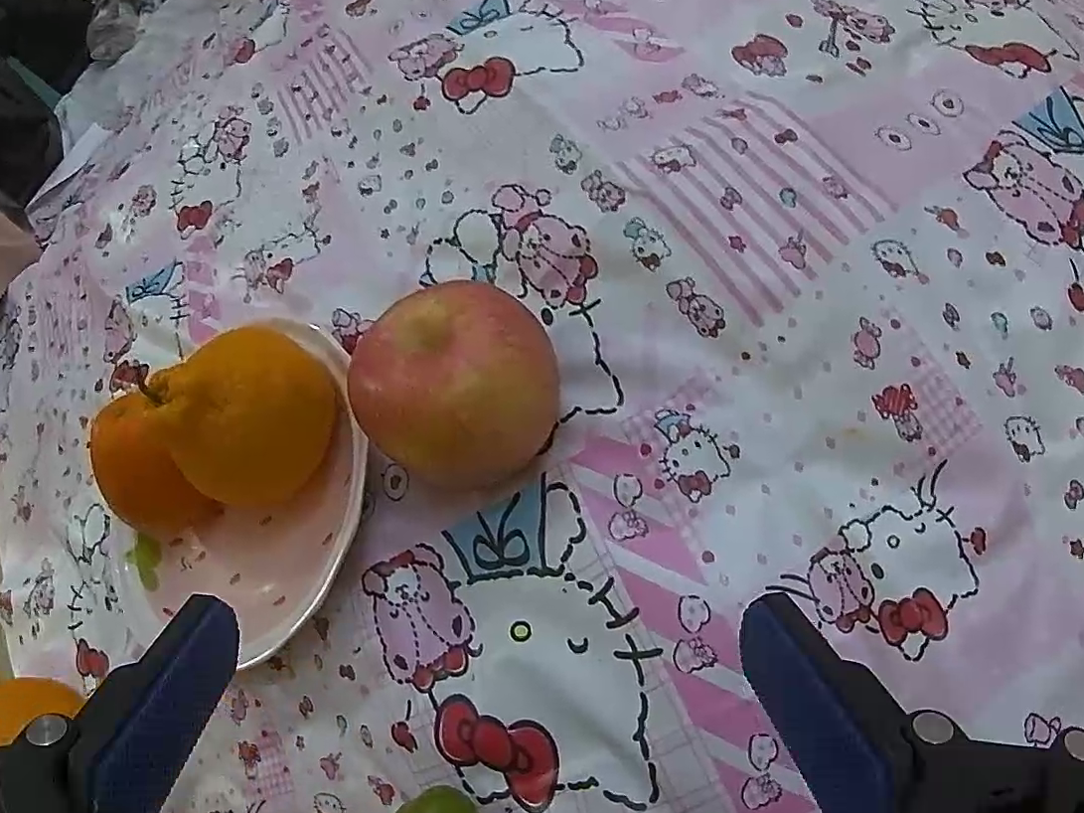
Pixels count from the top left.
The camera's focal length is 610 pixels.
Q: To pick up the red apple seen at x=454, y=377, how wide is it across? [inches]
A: 3.2
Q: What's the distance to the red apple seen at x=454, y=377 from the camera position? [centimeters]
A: 21.4
